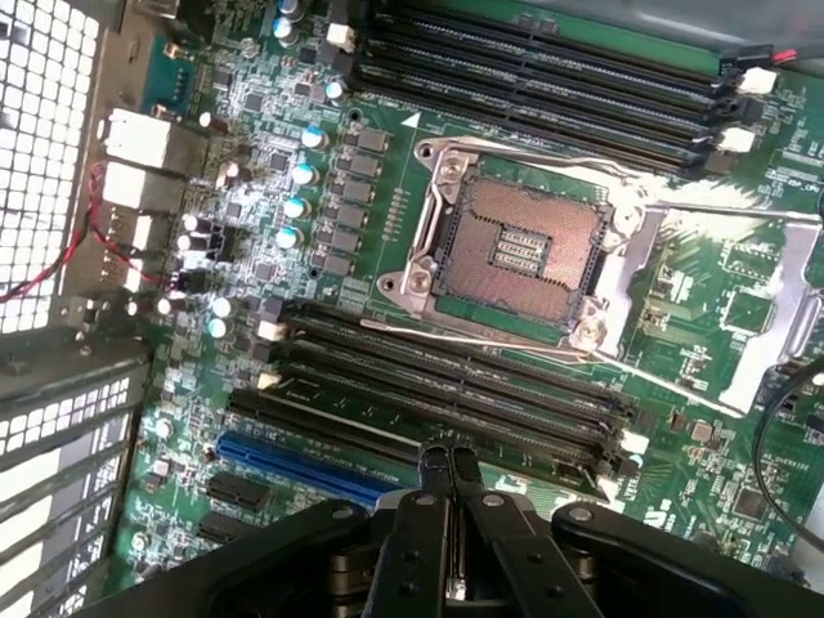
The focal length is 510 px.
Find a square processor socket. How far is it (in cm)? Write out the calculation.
Pixel: (522, 245)
Edge pixels: (450, 232), (592, 269)
Span in pixels = √((592 − 450)² + (269 − 232)²) = 147 px
Physical span ≈ 5.7 cm
Distance from the camera = focal length × physical span / span in pixels = 510 × 5.7 / 147 = 19.8 cm
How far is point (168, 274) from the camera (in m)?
0.221
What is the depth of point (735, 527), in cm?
20.5
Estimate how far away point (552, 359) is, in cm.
20.5
